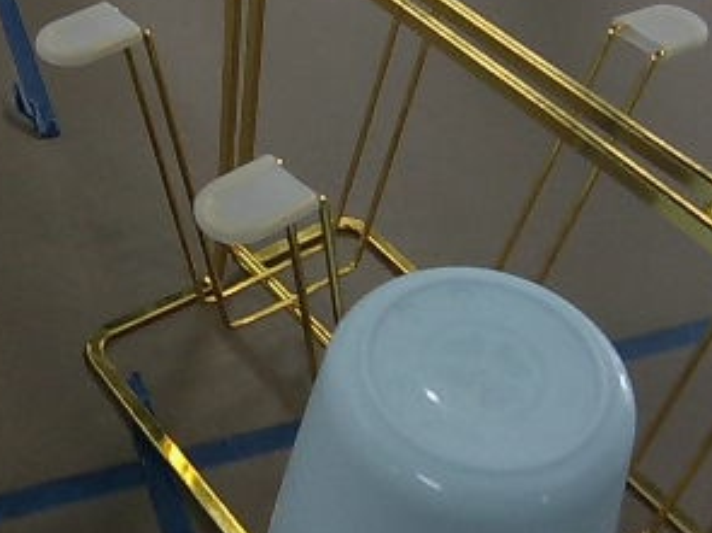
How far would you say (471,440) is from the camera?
21.6 cm

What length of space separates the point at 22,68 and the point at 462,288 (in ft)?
1.032

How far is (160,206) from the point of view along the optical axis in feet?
1.467

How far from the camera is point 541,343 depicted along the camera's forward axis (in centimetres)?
23.3

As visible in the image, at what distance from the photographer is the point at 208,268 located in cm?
42.4

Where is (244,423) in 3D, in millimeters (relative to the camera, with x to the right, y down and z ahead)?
(-38, 53, 386)

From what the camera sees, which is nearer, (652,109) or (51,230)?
(51,230)

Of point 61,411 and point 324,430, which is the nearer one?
point 324,430

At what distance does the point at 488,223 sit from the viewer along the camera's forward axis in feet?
1.561

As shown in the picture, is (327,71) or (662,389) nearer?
(662,389)

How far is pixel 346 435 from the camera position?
21.9cm

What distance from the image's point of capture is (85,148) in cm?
46.1

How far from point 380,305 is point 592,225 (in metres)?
0.273

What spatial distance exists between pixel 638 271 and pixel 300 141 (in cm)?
15.2

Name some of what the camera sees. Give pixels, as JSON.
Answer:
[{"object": "cup holder", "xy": [561, 97]}]

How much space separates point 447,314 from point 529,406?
0.083ft

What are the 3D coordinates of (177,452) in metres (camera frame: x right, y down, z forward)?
(-0.059, 0.061, 0.372)

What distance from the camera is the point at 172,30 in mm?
524
